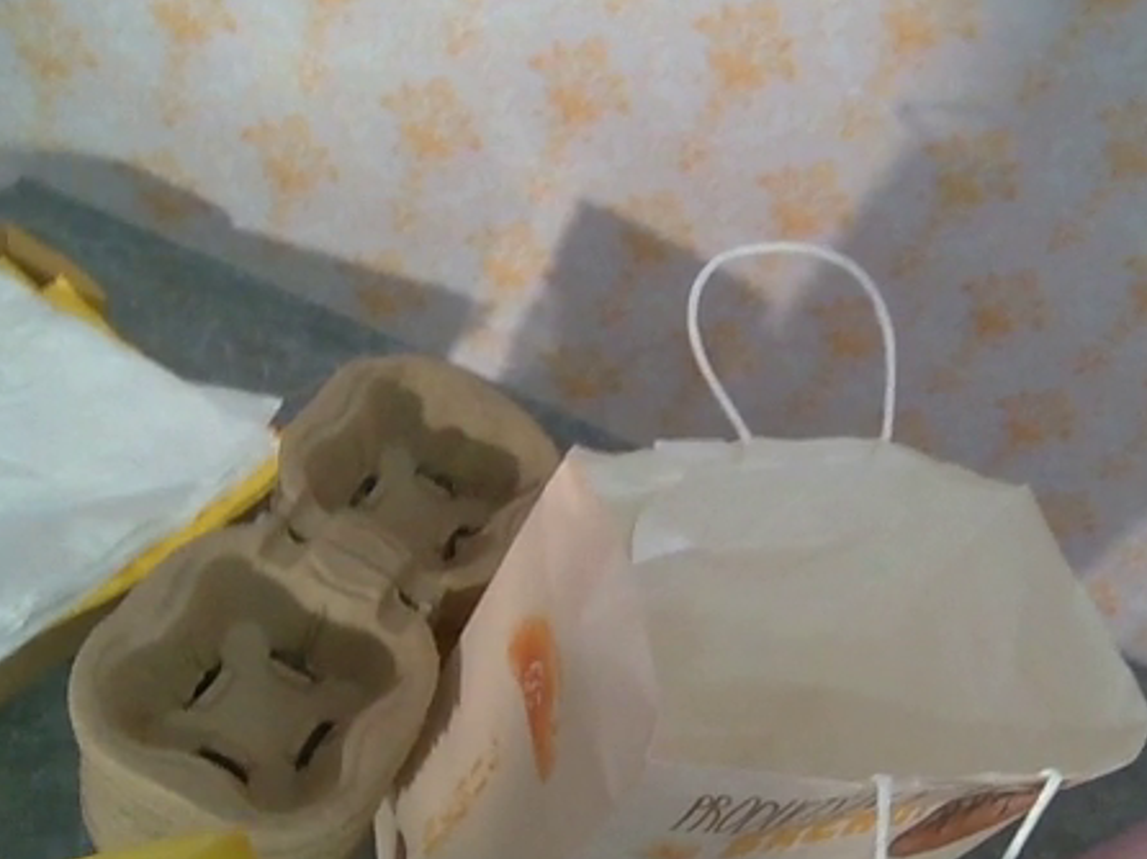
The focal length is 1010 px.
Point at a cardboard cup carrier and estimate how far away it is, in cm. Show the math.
Location: (253, 693)
Endpoints: (178, 553), (433, 691)
Apparent span = √((433 - 178)² + (691 - 553)²) = 290 px
Actual span ≈ 10.2 cm
Depth = focal length × actual span / apparent span = 1010 × 10.2 / 290 = 35.5 cm
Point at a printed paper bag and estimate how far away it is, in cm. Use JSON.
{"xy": [721, 631], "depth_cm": 30.9}
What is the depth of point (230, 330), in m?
0.630
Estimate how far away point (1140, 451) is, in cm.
69.5
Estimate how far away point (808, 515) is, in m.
0.401
